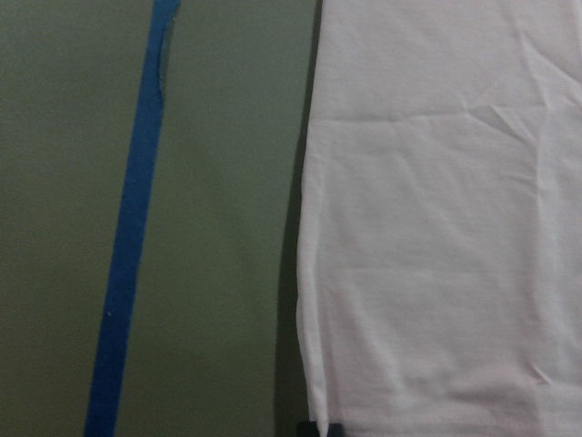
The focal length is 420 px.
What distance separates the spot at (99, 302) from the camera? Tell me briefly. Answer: It's about 6.1 in away.
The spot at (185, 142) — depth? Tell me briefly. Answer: The depth is 6.6 in.
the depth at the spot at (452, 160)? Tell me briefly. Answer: The spot at (452, 160) sits about 7.2 in away.
